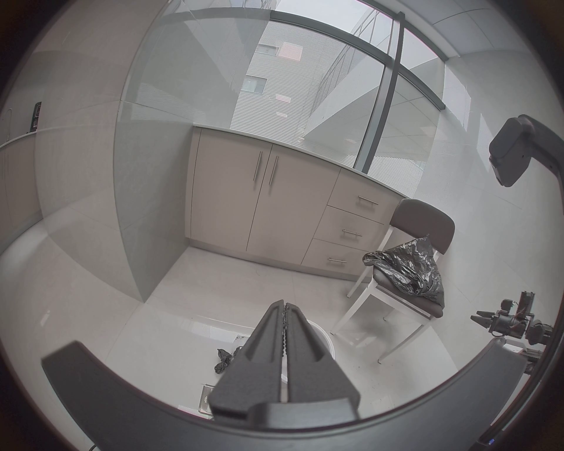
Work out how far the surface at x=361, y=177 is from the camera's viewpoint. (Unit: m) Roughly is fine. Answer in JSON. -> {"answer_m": 0.76}
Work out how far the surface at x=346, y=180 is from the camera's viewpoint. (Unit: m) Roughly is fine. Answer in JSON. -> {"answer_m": 0.77}
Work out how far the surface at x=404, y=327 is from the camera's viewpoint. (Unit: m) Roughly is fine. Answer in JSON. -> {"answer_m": 0.80}
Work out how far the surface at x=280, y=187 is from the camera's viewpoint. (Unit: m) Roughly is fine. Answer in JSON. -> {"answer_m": 0.78}
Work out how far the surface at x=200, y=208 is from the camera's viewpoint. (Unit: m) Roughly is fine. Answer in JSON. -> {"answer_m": 0.81}
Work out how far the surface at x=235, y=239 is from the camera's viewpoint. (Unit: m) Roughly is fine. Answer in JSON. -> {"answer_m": 0.91}
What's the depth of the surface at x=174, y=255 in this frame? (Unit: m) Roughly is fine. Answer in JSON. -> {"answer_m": 0.78}
